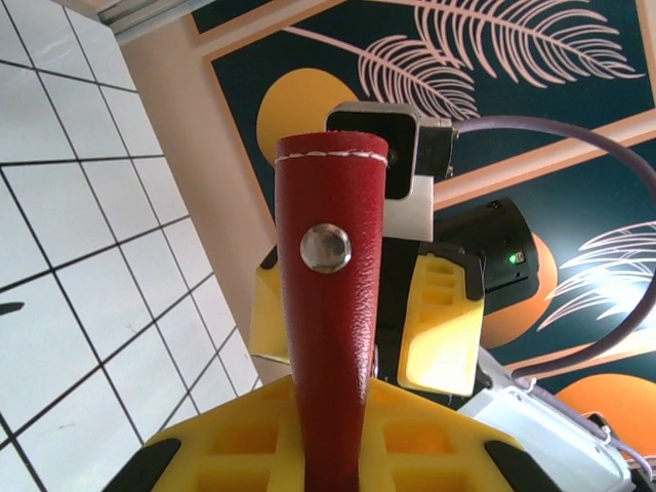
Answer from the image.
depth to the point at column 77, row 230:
41.2 cm
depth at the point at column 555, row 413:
33.1 cm
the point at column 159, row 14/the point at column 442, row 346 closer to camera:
the point at column 442, row 346
